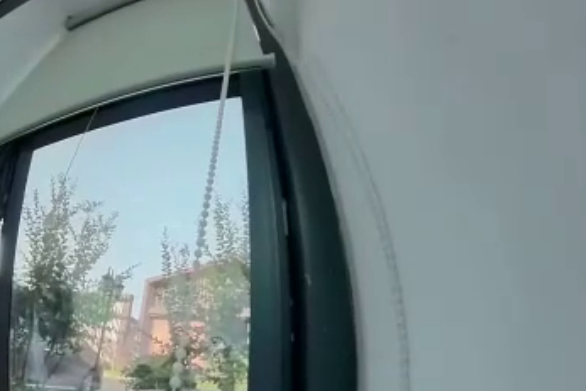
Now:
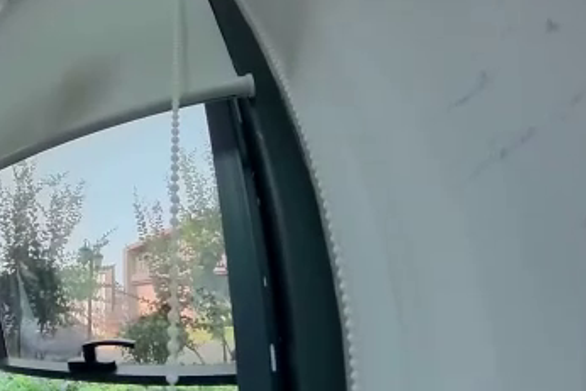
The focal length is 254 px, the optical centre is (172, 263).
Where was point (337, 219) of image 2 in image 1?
[373, 377]
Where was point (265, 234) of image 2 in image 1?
[292, 346]
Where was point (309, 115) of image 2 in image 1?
[373, 242]
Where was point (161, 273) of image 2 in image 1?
[178, 317]
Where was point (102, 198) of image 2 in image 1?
[132, 235]
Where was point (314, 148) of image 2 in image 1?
[369, 281]
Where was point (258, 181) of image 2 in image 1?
[297, 284]
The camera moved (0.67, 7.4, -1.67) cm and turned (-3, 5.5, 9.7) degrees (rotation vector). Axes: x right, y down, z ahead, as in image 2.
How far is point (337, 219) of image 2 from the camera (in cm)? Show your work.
Same point in image 1: (373, 377)
Lens distortion: too large to triangulate
Estimated depth ≈ 15.8 cm
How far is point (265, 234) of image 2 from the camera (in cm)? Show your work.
Same point in image 1: (292, 346)
Lens distortion: too large to triangulate
Estimated depth ≈ 23.9 cm
